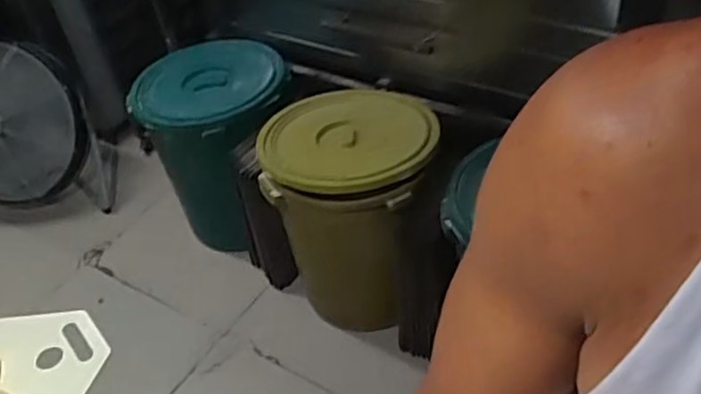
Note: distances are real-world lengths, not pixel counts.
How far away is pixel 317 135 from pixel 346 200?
0.240m

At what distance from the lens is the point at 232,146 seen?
1.790m

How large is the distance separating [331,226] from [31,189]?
1300 millimetres

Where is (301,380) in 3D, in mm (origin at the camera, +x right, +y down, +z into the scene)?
(-129, 488, 1770)

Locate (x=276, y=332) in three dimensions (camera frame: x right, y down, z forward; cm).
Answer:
(-20.8, 38.3, 188.3)

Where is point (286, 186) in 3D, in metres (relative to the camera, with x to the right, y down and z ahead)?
(-0.145, -0.023, 1.515)

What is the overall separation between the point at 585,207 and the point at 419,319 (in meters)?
1.481

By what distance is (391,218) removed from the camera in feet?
4.992

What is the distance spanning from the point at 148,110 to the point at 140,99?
2.39 inches

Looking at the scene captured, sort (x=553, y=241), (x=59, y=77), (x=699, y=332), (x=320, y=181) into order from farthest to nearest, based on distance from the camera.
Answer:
(x=59, y=77)
(x=320, y=181)
(x=553, y=241)
(x=699, y=332)

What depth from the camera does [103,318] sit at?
6.538ft

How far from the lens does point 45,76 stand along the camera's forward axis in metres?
2.228

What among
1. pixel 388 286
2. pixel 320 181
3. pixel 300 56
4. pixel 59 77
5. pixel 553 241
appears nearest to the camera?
pixel 553 241

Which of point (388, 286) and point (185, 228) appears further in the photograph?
point (185, 228)

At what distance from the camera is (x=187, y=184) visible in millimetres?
2021

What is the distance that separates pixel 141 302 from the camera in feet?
6.539

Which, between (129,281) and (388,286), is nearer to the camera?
(388,286)

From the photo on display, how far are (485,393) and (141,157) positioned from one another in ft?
7.836

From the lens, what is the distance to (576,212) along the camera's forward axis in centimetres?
25.6

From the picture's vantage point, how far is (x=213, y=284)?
202.5 cm

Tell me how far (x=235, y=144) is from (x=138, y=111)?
12.01 inches

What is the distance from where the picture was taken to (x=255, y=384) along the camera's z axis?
69.54 inches

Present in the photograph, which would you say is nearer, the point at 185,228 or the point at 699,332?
the point at 699,332
